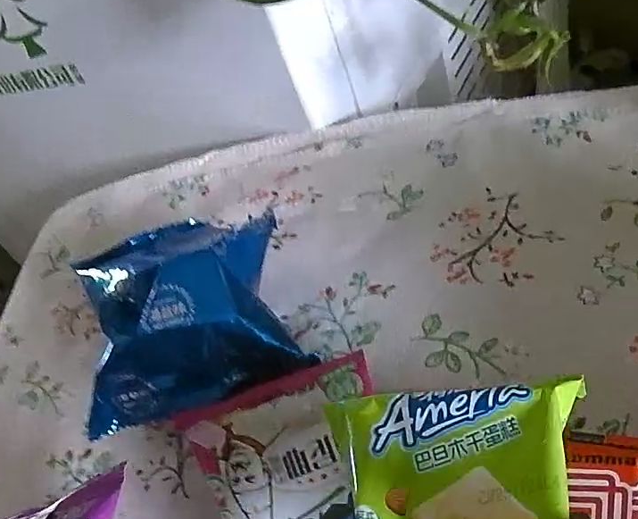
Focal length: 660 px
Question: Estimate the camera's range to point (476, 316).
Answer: I'd estimate 25.1 centimetres.

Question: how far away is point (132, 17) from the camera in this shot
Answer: It's roughly 33.0 centimetres from the lens.

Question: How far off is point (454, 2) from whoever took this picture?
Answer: Around 46.9 centimetres.

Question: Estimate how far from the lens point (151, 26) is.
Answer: Maybe 33.2 centimetres.

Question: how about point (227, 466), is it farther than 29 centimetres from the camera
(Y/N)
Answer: N

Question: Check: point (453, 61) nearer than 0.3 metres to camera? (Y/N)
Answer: N

